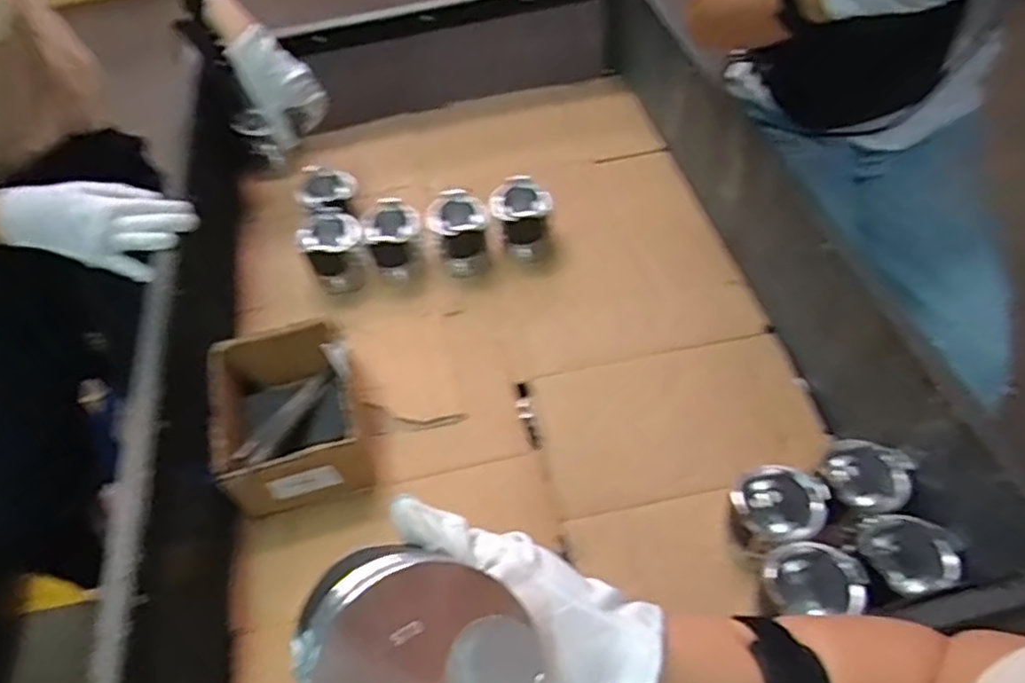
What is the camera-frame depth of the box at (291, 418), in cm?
82.8
